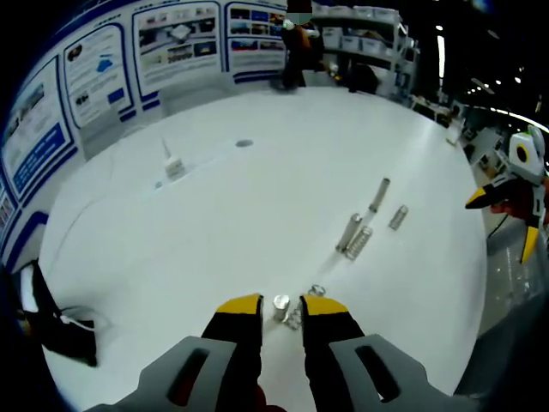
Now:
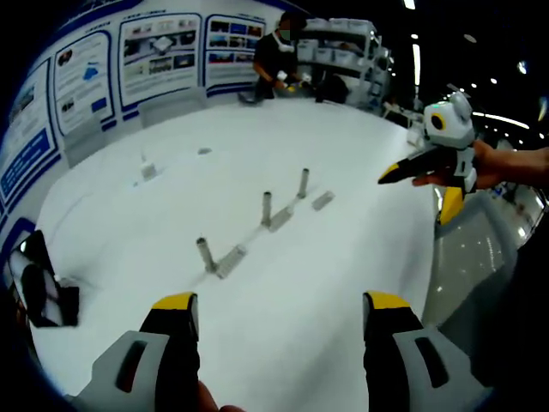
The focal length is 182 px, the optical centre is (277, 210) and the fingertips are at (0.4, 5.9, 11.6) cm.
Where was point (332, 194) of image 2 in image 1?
[406, 208]
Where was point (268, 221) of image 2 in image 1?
[346, 246]
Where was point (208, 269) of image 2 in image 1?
[276, 318]
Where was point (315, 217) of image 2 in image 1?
[394, 239]
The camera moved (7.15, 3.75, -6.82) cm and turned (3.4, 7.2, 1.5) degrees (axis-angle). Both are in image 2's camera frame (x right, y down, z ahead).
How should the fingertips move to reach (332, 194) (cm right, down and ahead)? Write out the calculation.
Match in image 1: (406, 208)
Lens distortion: too large to triangulate
Depth ≈ 33.5 cm
Right of the camera ≈ 10.5 cm
Down from the camera ≈ -3.0 cm
Offset = (right, down, depth) − fingertips = (10.5, -3.0, 33.5) − (0.4, 5.9, 11.6) = (10.1, -8.9, 21.9) cm
Between the fingers? no
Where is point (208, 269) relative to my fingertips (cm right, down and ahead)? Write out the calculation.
Match in image 1: (276, 318)
Lens distortion: too large to triangulate
Depth ≈ 21.2 cm
Right of the camera ≈ -8.7 cm
Down from the camera ≈ 7.6 cm
Offset = (right, down, depth) − fingertips = (-8.7, 7.6, 21.2) − (0.4, 5.9, 11.6) = (-9.1, 1.7, 9.6) cm
Between the fingers? no
